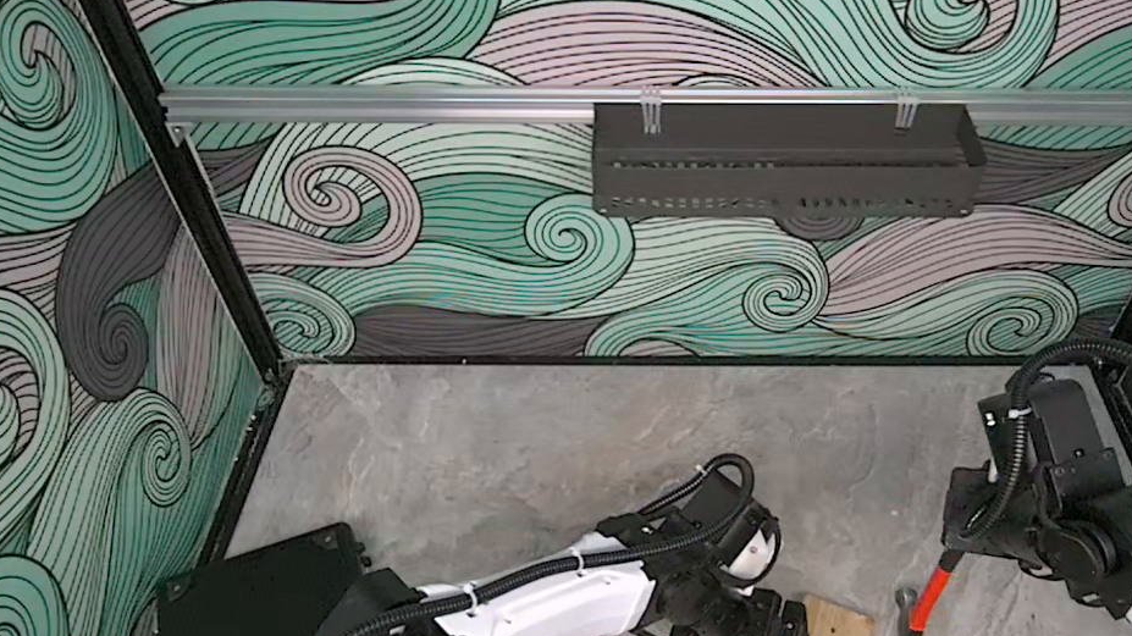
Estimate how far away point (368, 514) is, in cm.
107.1
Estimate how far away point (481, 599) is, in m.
0.542
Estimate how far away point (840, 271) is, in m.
1.179
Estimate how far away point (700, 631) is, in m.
0.763
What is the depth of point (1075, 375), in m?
1.223
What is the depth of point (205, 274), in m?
1.117
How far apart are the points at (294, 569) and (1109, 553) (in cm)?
81.8
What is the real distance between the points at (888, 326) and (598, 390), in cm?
41.4
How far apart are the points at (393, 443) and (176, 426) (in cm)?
24.9
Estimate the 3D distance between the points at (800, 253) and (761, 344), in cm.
14.8
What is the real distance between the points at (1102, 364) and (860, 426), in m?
0.391
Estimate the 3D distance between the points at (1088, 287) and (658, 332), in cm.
58.2
